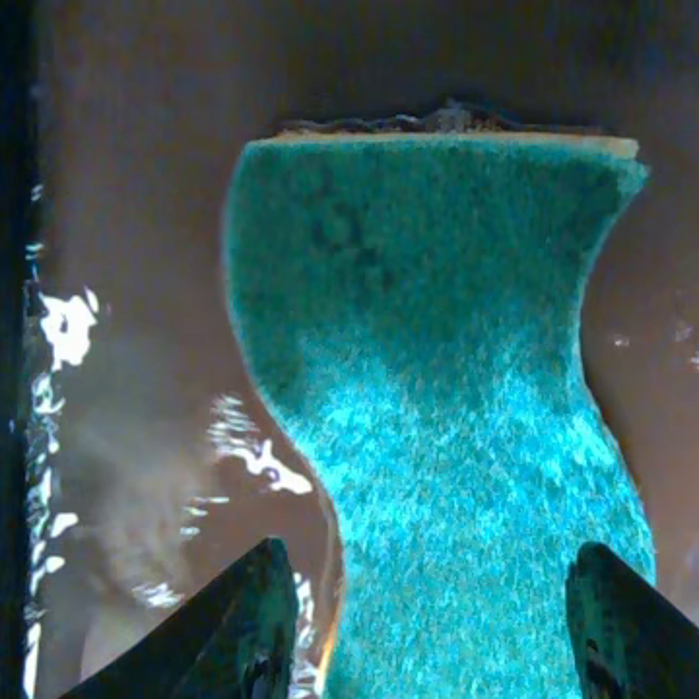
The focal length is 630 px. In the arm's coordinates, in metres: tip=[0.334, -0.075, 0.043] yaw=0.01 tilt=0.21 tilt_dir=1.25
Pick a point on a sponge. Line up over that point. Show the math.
Sponge: at (447, 332)
Where the gripper would land: (415, 460)
Offset right in the picture ≈ 0.006 m
Offset up in the picture ≈ 0.028 m
Picture right, in the arm's axes = (cos(yaw), sin(yaw)) = (cos(0.01), sin(0.01)) = (1.000, 0.010)
Picture up, in the arm's axes = (-sin(yaw), cos(yaw)) = (-0.010, 1.000)
Move = offset right × picture right + offset up × picture up = 0.006 × (1.000, 0.010) + 0.028 × (-0.010, 1.000) = (0.006, 0.028) m
New position = tip + move = (0.334, -0.075) + (0.006, 0.028) = (0.340, -0.047) m
Length of the move = √(0.006² + 0.028²) = 0.029 m
Already lined up (within 0.02 m)? 0.029 ≥ 0.02, so no
